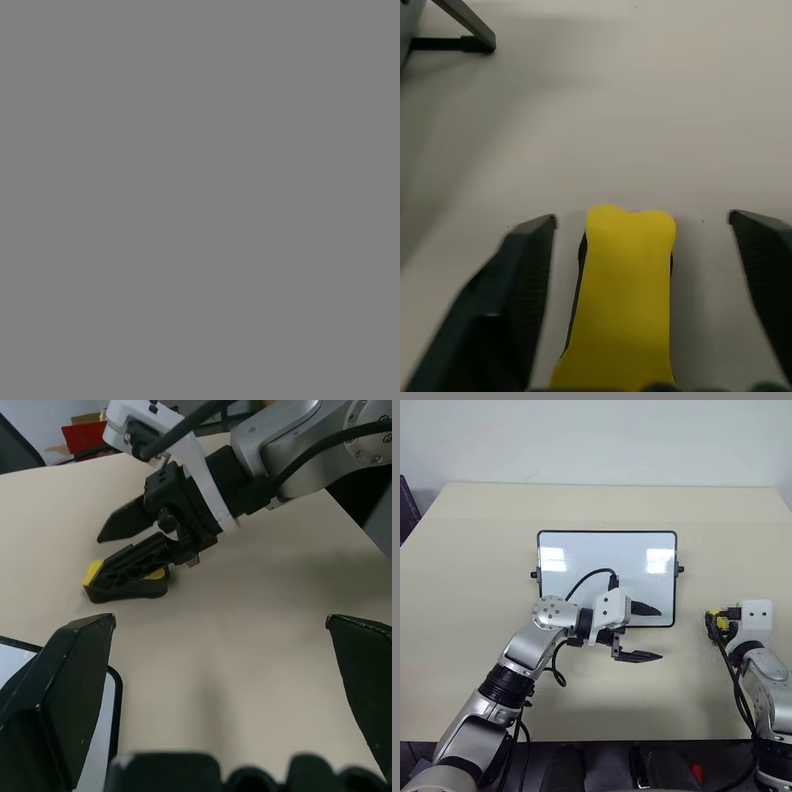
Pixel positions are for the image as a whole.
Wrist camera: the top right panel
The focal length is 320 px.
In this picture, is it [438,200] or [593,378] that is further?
[438,200]

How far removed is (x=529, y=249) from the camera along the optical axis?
0.078 m

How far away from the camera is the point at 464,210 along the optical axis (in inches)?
5.59

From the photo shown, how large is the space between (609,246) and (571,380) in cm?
4.4

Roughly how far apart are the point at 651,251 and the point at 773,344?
0.159 ft

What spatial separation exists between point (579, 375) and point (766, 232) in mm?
64

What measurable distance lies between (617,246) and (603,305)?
2.1 cm

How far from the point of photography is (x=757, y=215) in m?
0.093

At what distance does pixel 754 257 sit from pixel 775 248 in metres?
0.011

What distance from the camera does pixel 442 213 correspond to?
0.141 meters

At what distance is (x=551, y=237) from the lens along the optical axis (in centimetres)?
10.2

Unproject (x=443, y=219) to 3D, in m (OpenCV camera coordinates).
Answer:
(-0.065, 0.010, 0.139)

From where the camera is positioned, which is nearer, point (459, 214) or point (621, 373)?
point (621, 373)

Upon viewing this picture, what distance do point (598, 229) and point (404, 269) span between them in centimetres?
7.7

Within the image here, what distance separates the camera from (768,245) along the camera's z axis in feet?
0.259

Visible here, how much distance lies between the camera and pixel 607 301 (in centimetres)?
10.4

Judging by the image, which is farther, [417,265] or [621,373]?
[417,265]

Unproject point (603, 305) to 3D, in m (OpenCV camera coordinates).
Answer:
(0.003, 0.035, 0.103)

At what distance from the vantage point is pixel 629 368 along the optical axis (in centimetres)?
9.2

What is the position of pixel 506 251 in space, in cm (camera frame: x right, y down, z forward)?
(-2.0, 1.2, 7.3)

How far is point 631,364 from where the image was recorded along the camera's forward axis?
0.092 meters
